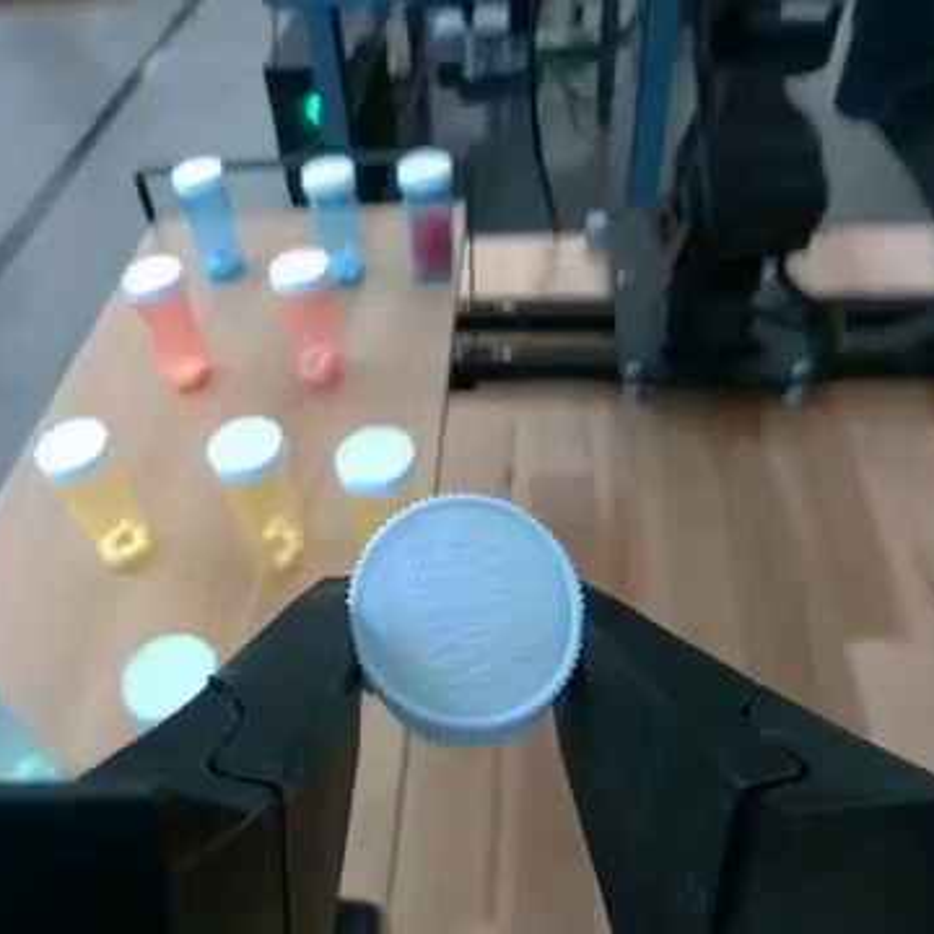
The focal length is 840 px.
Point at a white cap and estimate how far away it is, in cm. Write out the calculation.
Location: (463, 618)
Endpoints: (378, 529), (554, 705)
Span in pixels = sqrt((554 - 378)**2 + (705 - 529)**2) = 249 px
Actual span ~ 2.7 cm
Depth = focal length * actual span / span in pixels = 840 * 2.7 / 249 = 9.1 cm
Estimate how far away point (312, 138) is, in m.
1.760
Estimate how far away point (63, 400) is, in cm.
40.4
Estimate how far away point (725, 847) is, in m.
0.063
